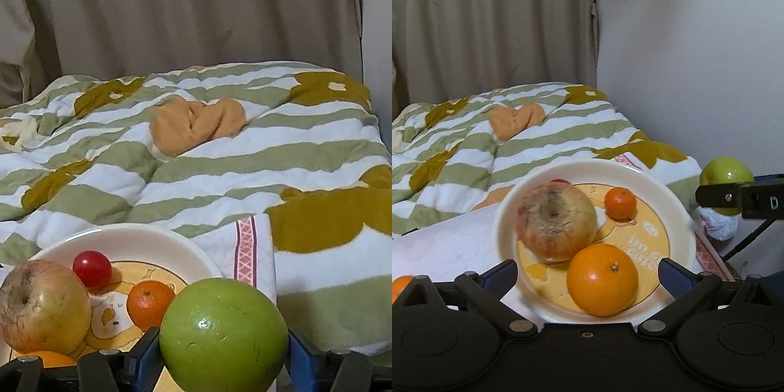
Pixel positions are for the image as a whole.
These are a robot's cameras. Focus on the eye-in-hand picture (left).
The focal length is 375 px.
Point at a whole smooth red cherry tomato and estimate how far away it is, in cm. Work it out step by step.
Location: (91, 268)
Opposite edges: (81, 252), (106, 286)
Span in pixels = sqrt((106 - 81)^2 + (286 - 252)^2) = 42 px
Actual span: about 3.5 cm
Distance from the camera = focal length * actual span / span in pixels = 375 * 3.5 / 42 = 31.2 cm
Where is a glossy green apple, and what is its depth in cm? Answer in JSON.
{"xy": [223, 349], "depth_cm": 11.5}
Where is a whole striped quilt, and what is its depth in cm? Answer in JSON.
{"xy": [127, 158], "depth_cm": 72.7}
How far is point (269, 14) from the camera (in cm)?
112.7
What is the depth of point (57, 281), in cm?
23.1
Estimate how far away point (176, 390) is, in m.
0.228
